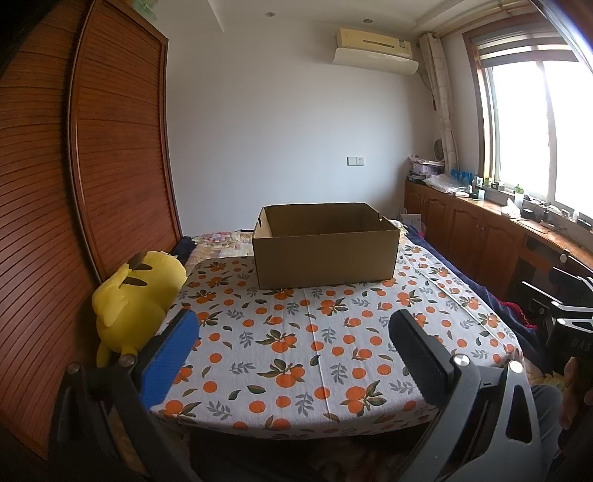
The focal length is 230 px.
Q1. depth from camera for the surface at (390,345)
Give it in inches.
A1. 12.6

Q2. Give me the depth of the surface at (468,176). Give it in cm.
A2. 154.5

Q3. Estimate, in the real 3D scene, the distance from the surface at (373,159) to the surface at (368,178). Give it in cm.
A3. 20.9

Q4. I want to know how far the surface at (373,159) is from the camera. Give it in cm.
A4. 213.4

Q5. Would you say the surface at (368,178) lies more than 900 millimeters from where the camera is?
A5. yes

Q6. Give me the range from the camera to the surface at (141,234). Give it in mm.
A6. 855

